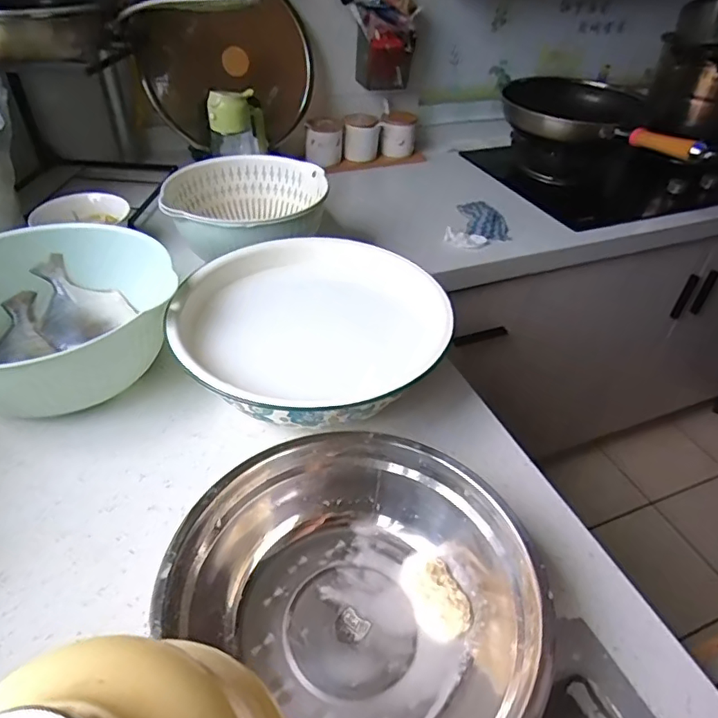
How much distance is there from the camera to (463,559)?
43.6 centimetres

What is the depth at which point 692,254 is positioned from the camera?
3.817ft

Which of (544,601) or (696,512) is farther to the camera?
(696,512)

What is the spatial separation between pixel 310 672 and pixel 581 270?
36.48 inches

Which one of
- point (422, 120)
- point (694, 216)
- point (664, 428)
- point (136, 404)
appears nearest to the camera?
point (136, 404)

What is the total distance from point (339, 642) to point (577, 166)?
134.5 cm

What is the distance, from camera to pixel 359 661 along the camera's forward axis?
1.233 feet

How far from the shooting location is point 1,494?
0.463 metres

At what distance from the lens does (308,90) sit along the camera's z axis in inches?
43.36

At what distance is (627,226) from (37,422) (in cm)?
102.9

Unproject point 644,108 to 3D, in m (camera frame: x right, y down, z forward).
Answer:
(0.685, -0.601, 1.277)

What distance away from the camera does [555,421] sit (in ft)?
4.880

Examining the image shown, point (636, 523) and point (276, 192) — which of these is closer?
point (276, 192)

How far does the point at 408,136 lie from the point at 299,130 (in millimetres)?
255

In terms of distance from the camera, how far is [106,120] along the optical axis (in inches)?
38.44

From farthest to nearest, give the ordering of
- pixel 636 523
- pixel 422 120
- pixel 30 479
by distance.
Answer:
pixel 636 523 → pixel 422 120 → pixel 30 479

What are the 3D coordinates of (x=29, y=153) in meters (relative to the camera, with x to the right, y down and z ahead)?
(-0.619, -0.385, 0.998)

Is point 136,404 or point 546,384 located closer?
point 136,404

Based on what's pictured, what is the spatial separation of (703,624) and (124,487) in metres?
1.430

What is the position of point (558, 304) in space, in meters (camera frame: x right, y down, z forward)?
(0.426, -0.116, 1.136)

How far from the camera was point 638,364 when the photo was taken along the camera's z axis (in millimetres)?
1427

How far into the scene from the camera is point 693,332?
55.19 inches

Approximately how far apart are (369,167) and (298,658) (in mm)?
1083
